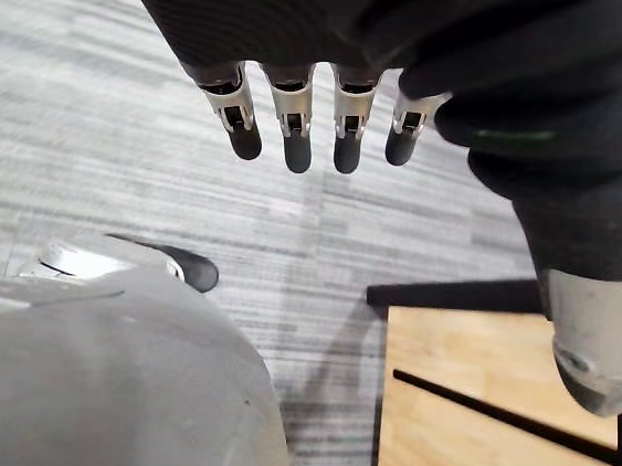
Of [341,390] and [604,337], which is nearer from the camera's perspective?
[604,337]

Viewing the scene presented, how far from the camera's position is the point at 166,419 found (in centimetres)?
12.2

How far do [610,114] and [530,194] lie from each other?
0.018 meters

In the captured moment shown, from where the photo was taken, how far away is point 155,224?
59.0cm

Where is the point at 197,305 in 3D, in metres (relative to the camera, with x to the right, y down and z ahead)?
(-0.069, 0.044, 0.207)

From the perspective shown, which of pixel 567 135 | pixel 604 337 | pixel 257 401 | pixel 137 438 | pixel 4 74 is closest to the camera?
pixel 567 135

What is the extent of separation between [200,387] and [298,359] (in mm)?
512

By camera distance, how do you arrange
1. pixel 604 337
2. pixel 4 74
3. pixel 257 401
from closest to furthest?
pixel 604 337
pixel 257 401
pixel 4 74

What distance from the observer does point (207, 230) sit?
2.015 feet

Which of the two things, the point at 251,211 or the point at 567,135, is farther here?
the point at 251,211

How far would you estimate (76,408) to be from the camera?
109 millimetres

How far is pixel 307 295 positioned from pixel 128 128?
43.6 centimetres

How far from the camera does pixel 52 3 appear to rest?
623 mm

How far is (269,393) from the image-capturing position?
0.180 meters

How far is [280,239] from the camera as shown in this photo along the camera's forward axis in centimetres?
65.6

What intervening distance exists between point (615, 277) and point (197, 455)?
134 millimetres

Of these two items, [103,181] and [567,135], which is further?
[103,181]

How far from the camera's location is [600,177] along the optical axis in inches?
1.95

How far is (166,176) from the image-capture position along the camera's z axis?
61.4 centimetres

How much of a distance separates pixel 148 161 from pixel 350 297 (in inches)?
17.85

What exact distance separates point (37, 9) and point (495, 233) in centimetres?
106.7

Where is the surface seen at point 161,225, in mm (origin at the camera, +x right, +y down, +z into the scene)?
(-255, -11, 592)

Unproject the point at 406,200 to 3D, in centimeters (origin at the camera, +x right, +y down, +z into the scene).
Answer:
(22.5, -7.7, 78.1)
